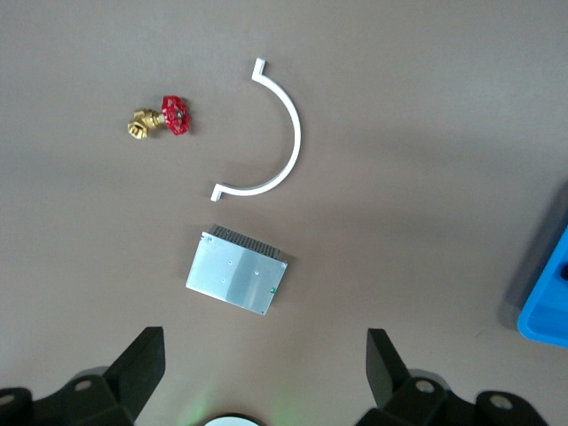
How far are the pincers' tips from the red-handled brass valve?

about 0.352 metres

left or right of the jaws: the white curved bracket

left

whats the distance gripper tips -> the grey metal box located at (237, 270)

about 0.348 metres

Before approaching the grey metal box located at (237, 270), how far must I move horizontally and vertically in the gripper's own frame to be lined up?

left 0.063 metres / down 0.046 metres

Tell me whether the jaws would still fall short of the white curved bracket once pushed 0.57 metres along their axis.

no

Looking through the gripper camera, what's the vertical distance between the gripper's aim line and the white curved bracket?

up 0.210 metres

